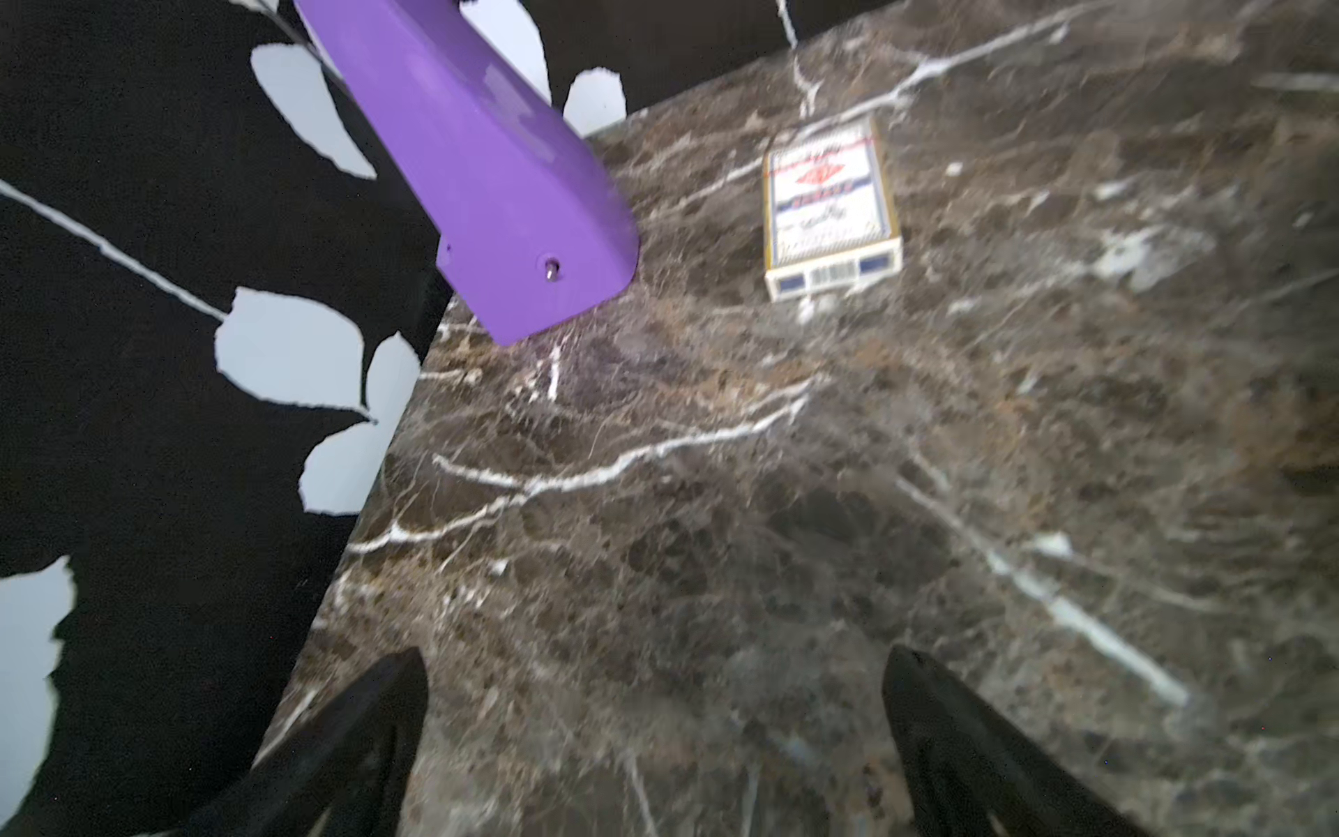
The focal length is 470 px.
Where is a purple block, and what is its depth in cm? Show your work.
Location: (493, 183)
Edges: (404, 176), (544, 99)
Apparent span = √((544 - 404)² + (176 - 99)²) = 160 px
Physical span ≈ 7.7 cm
Depth = focal length × physical span / apparent span = 470 × 7.7 / 160 = 22.6 cm
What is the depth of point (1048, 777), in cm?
6.4
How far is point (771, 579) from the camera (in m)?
0.175
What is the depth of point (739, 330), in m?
0.240
